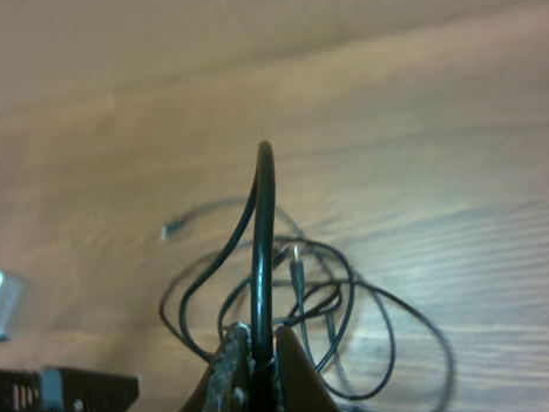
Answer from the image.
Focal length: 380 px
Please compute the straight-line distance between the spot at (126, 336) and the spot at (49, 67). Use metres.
About 0.418 metres
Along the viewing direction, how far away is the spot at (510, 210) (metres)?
About 0.390 metres
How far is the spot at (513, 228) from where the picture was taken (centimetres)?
About 38.4 centimetres
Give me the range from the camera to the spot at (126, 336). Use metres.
About 0.462 metres
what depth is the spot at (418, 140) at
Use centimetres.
About 44.5 centimetres
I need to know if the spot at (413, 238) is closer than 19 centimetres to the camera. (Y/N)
N
